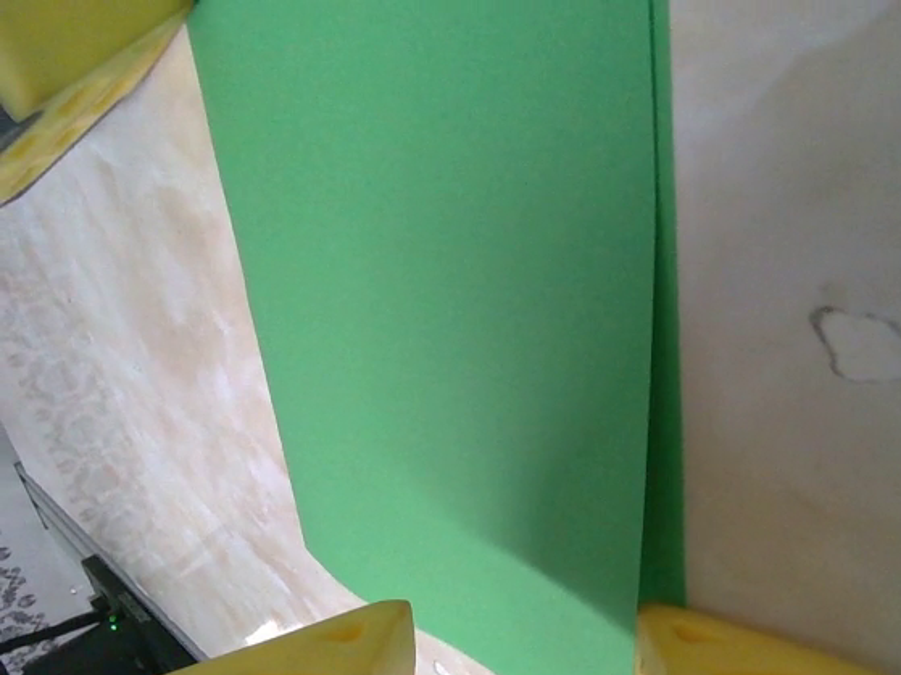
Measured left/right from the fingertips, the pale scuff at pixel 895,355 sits 1.4 inches right.
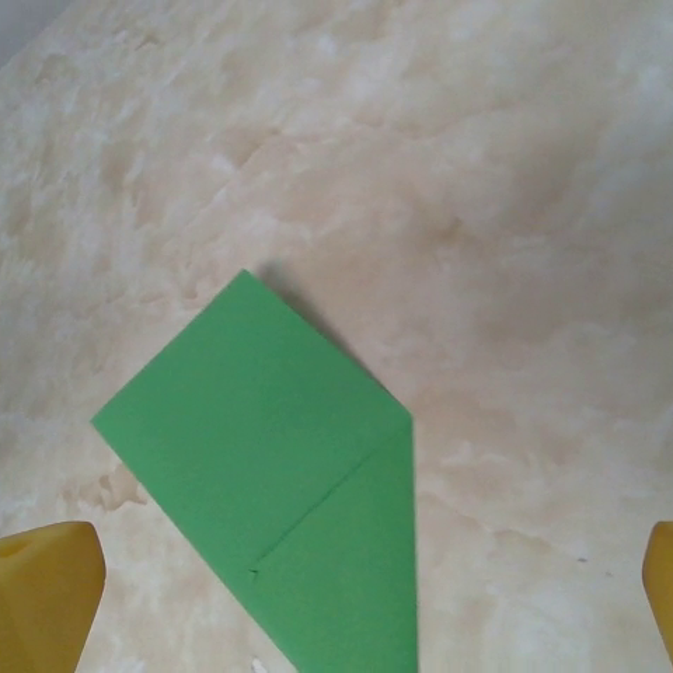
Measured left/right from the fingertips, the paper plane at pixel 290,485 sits 1.2 inches left.
